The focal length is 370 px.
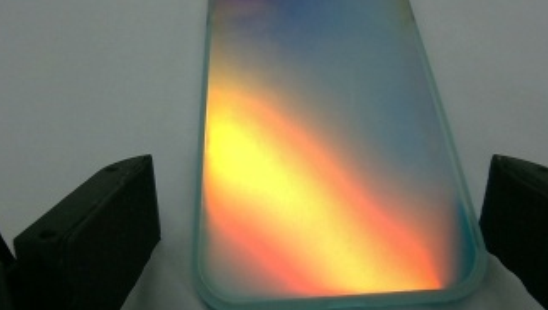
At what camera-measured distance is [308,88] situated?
131mm

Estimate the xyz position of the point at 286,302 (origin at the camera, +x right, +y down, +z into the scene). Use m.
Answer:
(0.004, 0.041, 0.103)

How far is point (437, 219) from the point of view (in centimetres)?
10.9

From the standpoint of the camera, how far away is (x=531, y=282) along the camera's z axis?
75 millimetres

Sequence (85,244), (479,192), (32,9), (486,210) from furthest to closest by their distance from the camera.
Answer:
(32,9) → (479,192) → (486,210) → (85,244)

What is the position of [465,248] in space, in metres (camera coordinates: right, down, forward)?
(0.050, 0.024, 0.094)

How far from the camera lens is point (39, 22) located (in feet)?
0.501

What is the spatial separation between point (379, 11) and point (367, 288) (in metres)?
0.106

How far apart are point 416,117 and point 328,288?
64 millimetres

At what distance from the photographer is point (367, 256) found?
10.6 cm

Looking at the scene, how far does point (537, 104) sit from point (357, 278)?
88 millimetres

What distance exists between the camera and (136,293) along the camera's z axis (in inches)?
4.11

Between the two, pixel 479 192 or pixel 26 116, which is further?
pixel 26 116

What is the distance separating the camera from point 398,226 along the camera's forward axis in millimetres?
109

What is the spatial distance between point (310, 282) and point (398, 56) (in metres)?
0.087

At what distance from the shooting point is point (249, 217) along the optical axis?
113 mm

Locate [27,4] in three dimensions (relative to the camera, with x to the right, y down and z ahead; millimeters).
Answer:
(-105, -65, 158)

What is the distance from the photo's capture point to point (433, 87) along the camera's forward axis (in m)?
0.129

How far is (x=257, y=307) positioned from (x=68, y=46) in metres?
0.122

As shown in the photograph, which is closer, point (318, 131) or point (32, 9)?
point (318, 131)

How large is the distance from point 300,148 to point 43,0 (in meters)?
0.131

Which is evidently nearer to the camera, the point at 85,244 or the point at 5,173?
the point at 85,244

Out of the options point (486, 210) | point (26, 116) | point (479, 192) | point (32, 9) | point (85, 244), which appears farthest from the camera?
point (32, 9)
